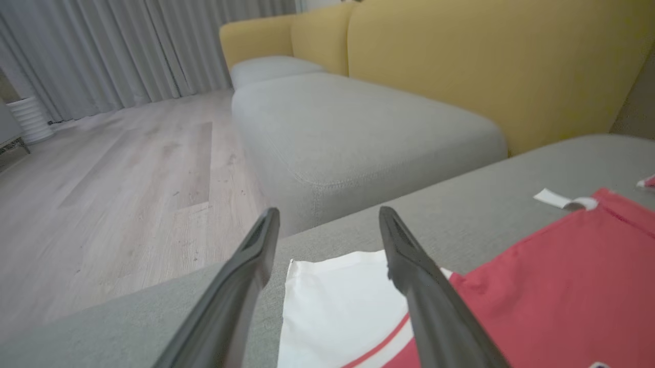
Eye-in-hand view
**Question:** Is the spot at [77, 354] nearer to the point the photo was taken from than the spot at [50, 178]? Reply YES or NO.
**Answer:** YES.

**Question:** Compute the norm of the vector from the spot at [380, 147] to the spot at [594, 79].
**Answer:** 48.9 centimeters.

**Question:** Can you tell how far the spot at [130, 176] is from the camera?
**Answer:** 131.8 centimeters.

**Question:** The spot at [106, 62] is how far from the camera?
**Answer:** 254.2 centimeters.

**Question:** Not the pixel distance, the real one: how far is the spot at [367, 244] from the spot at [77, 354]?
**Answer:** 29.2 centimeters.

**Question:** Compute the norm of the vector from the spot at [106, 62] to the spot at [130, 176].
**Answer:** 220.9 centimeters.

**Question:** Distance of the spot at [367, 244] from the lens?
**Answer:** 27.7 centimeters.

**Question:** At what distance from the camera does the spot at [380, 147] appear?
**Answer:** 52.0 centimeters.

